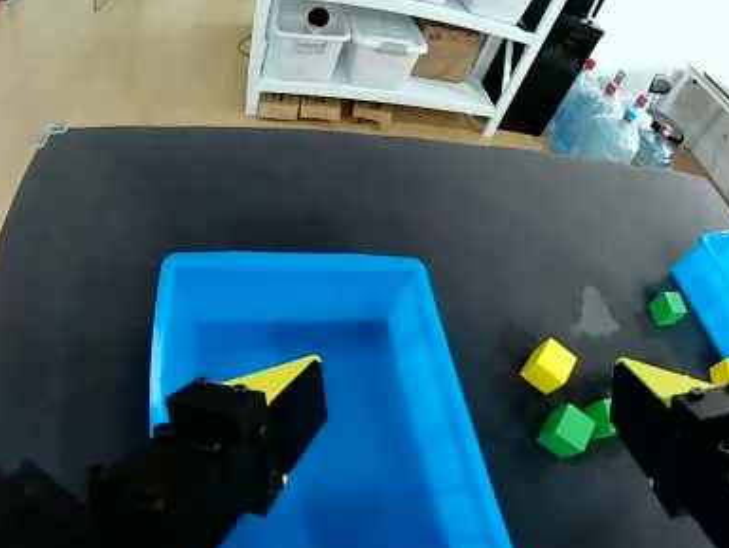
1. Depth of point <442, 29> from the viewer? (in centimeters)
138.9 cm, roughly.
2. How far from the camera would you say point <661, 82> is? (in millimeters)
Maybe 1576 mm.
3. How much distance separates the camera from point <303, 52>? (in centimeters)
The camera is 131.2 cm from point <303, 52>.
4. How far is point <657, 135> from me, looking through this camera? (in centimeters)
Around 143.6 cm.
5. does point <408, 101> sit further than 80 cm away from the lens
Yep.
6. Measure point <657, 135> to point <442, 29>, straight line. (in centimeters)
That's roughly 116.0 cm.
